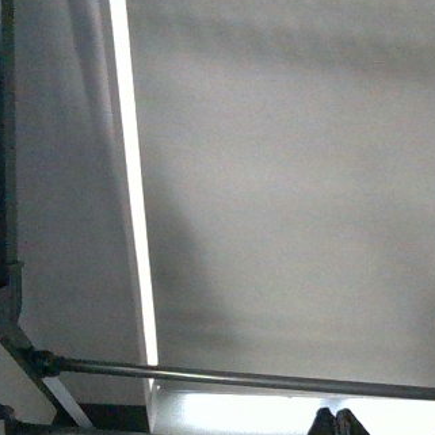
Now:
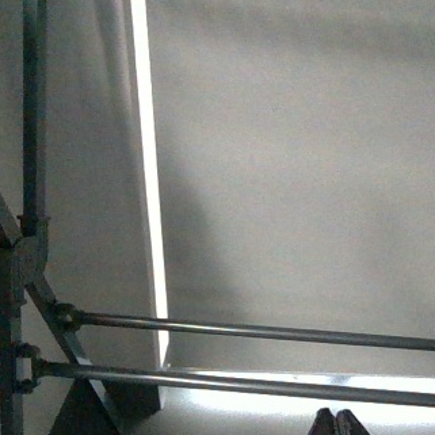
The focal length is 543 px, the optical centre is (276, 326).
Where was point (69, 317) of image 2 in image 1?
[48, 364]
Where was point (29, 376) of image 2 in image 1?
out of view
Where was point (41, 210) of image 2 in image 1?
[12, 256]
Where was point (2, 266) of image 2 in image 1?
out of view
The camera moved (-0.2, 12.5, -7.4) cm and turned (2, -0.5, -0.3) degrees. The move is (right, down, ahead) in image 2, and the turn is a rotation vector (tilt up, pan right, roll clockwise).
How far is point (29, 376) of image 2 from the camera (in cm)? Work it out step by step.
Same point in image 1: out of view, so can't triangulate
Estimated depth ≈ 96.8 cm
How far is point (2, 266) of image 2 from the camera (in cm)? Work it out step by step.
Same point in image 1: out of view, so can't triangulate
Estimated depth ≈ 88.4 cm
